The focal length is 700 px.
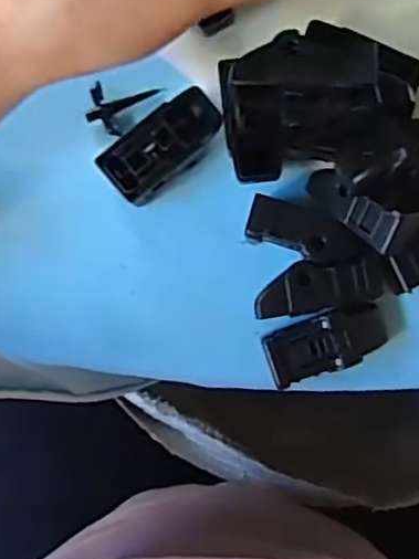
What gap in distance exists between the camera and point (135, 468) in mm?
582

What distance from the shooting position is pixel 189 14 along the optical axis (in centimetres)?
20.6

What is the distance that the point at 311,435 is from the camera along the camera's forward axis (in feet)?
1.98

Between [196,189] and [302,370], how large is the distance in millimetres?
85

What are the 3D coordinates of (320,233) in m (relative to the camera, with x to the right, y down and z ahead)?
(0.043, -0.017, 0.264)

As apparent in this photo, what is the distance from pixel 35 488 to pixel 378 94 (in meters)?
0.45

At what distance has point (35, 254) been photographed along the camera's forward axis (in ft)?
0.96

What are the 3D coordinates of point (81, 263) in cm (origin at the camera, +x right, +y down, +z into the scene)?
(-4.9, -0.6, 29.1)

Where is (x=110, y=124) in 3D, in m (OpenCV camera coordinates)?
(-0.038, -0.062, 0.294)

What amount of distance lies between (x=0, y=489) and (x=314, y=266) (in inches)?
15.98

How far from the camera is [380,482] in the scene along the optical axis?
57.4 centimetres

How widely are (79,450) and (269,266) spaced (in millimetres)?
351

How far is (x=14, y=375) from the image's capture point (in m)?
0.36

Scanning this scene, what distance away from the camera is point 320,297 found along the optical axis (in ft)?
0.86

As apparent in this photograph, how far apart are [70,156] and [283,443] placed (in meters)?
0.39

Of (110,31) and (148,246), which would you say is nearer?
(110,31)

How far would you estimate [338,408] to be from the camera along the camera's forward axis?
59.7cm

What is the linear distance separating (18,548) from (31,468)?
2.36 inches

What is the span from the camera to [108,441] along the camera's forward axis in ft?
1.92
